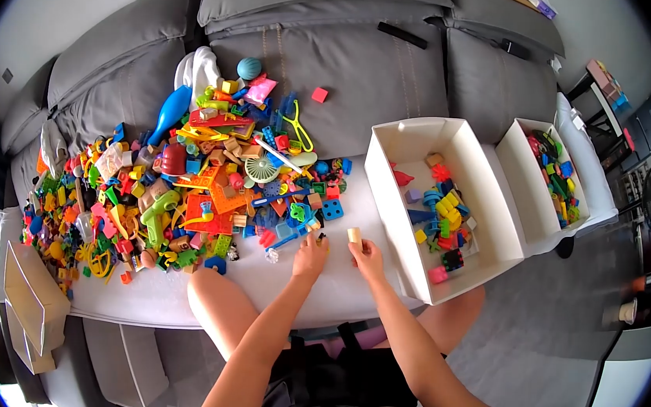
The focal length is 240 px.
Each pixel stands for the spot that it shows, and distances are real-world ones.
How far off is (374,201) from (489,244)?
355mm

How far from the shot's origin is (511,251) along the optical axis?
45.7cm

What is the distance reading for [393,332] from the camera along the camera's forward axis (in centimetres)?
42.0

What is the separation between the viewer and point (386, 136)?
22.74 inches

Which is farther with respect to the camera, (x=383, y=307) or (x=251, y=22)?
(x=251, y=22)

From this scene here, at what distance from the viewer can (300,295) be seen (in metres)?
0.471

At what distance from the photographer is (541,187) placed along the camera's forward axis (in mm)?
529

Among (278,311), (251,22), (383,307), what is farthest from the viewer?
(251,22)

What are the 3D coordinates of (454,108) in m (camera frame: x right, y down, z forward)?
(0.451, -0.331, 0.710)

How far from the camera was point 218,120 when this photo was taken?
0.498m

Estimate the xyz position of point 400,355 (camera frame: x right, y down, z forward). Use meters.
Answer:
(0.146, 0.292, 0.380)

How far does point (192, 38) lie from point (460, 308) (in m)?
1.017

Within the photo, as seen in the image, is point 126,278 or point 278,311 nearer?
point 278,311

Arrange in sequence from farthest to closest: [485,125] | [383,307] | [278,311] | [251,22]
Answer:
[485,125]
[251,22]
[383,307]
[278,311]

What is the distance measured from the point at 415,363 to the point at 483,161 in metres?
0.499

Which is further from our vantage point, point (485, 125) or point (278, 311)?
point (485, 125)

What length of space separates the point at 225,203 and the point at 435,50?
781 mm

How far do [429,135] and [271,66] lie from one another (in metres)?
0.459

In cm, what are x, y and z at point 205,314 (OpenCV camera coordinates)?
(-27.4, 25.3, 45.9)

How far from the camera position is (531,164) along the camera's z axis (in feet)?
1.815

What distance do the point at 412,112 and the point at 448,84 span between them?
0.279 metres

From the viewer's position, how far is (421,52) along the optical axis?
575mm

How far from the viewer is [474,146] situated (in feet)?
1.785
